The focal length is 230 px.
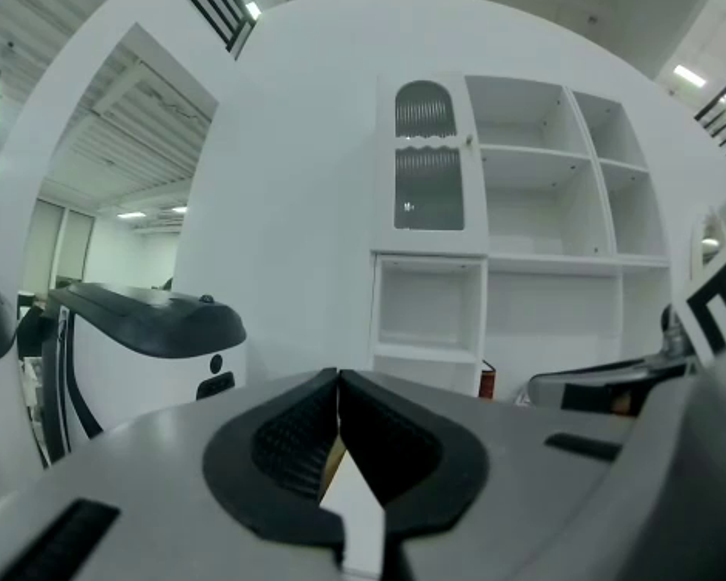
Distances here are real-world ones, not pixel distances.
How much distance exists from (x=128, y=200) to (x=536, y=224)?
588.9 cm

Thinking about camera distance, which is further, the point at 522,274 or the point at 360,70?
the point at 360,70

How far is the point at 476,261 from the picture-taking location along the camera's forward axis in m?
0.566

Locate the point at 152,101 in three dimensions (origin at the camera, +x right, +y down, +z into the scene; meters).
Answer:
(-1.833, -1.607, 1.130)

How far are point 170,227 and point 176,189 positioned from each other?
1599mm

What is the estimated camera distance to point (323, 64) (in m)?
0.964

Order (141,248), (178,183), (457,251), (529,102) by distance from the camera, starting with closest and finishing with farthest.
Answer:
(457,251) < (529,102) < (178,183) < (141,248)

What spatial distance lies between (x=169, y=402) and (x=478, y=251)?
2.679 feet

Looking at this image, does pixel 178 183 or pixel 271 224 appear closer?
pixel 271 224

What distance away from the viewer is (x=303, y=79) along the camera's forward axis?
98.6cm

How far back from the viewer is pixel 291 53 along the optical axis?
1.029 metres

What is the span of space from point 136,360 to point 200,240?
0.919 metres

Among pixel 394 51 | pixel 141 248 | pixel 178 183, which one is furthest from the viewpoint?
pixel 141 248

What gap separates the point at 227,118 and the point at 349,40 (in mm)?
933

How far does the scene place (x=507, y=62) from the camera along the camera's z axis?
0.748m

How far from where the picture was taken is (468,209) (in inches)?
22.00

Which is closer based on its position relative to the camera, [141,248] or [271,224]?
[271,224]

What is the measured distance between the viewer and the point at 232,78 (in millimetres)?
1134

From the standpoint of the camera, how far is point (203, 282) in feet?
3.434

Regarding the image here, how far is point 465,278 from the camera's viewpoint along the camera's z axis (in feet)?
2.387

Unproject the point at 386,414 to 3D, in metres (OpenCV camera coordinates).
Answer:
(0.009, 0.046, 0.083)

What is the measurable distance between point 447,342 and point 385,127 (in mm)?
729

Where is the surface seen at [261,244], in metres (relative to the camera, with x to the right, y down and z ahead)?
(-0.459, -0.201, 0.980)
